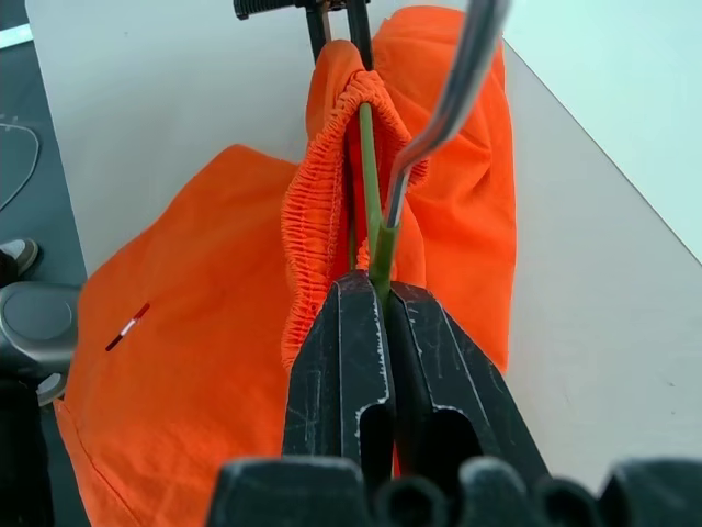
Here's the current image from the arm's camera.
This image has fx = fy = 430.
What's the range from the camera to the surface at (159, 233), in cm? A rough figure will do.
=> about 28 cm
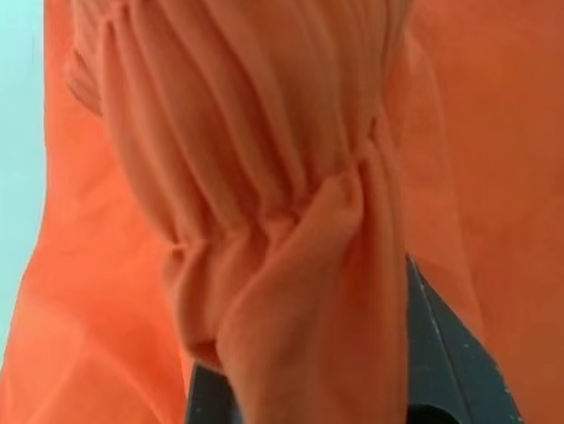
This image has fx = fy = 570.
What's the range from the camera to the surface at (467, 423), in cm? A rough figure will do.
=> about 6 cm
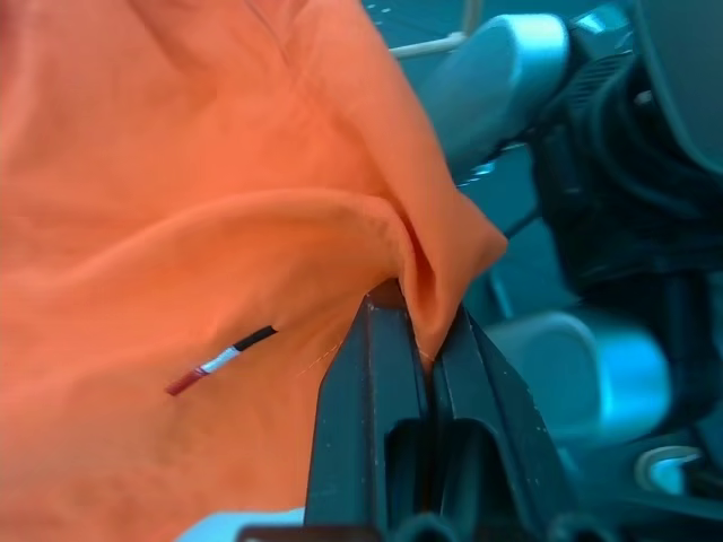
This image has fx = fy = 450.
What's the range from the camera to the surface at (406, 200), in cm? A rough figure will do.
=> about 8 cm
